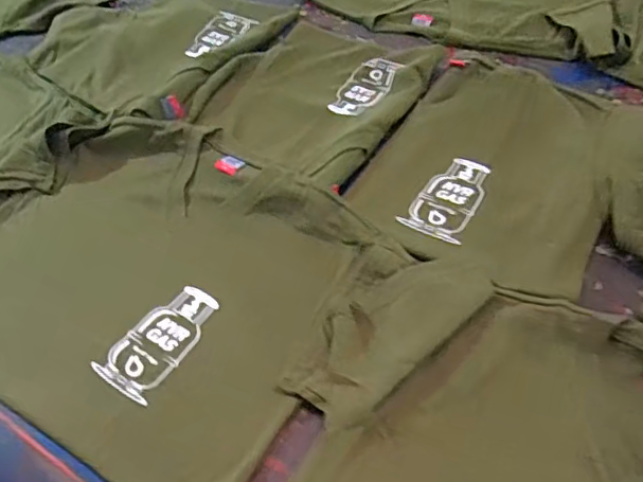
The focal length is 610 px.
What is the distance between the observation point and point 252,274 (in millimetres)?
659

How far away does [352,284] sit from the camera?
0.616 meters

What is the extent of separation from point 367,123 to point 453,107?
0.372ft

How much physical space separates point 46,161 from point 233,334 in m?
0.356

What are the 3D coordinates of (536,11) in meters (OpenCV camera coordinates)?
(0.329, -0.351, 0.929)

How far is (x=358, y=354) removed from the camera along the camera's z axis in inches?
22.12

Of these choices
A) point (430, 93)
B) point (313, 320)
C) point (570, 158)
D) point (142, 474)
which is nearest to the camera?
point (142, 474)

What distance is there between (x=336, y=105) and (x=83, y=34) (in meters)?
0.439

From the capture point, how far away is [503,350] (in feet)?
1.825

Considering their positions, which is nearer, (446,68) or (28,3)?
(446,68)

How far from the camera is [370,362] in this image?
1.827ft

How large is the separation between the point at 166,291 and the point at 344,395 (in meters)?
0.239

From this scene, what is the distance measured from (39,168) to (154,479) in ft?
1.424

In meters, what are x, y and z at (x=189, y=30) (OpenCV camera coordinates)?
(-0.207, -0.330, 0.953)

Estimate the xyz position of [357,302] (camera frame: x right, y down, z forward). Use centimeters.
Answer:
(3.5, 6.0, 59.7)

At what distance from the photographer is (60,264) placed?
675 millimetres

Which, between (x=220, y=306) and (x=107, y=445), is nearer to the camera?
(x=107, y=445)

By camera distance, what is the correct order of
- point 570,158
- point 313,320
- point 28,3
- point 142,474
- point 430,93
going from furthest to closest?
point 28,3 → point 430,93 → point 570,158 → point 313,320 → point 142,474

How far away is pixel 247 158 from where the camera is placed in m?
0.752

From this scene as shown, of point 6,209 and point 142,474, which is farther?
point 6,209

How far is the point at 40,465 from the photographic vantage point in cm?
53.0

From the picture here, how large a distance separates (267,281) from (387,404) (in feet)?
0.629

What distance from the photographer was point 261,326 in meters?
0.608
